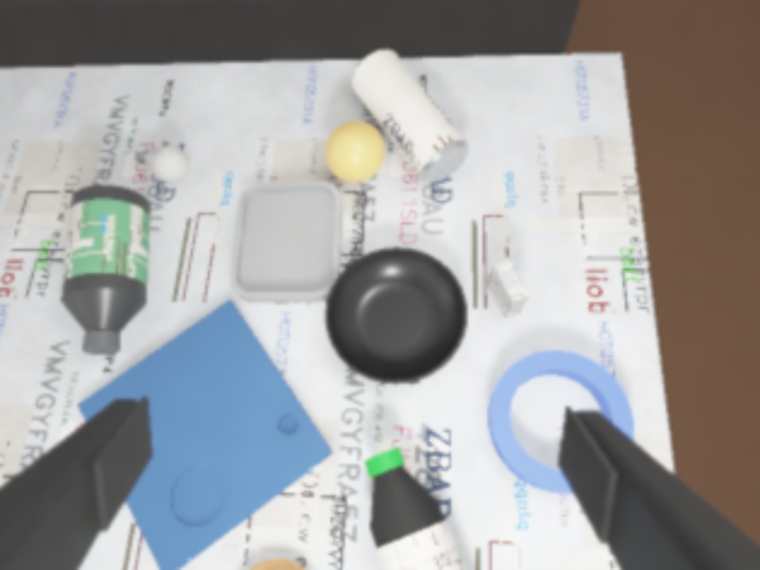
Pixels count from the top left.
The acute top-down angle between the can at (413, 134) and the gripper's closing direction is 58°.
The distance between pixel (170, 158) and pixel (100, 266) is 13.3 cm.
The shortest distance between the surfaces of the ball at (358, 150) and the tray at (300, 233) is 0.9 cm.
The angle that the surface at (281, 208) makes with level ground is 0°.
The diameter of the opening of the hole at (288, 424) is 1.7 cm.
